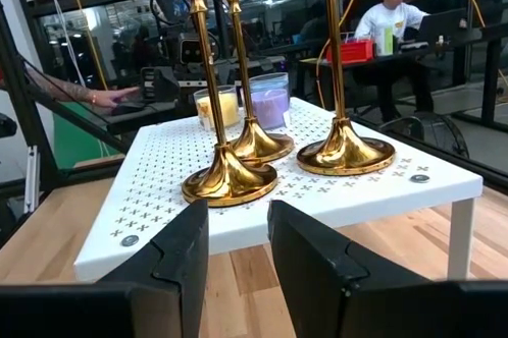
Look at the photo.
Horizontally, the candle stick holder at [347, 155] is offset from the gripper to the right.
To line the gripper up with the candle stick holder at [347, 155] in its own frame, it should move 8.0 cm right and 2.1 cm down.
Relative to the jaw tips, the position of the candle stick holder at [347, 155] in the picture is higher.
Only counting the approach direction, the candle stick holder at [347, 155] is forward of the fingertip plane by 11.1 cm.
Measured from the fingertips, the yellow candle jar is 28.8 cm away.
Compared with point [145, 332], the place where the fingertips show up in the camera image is higher.
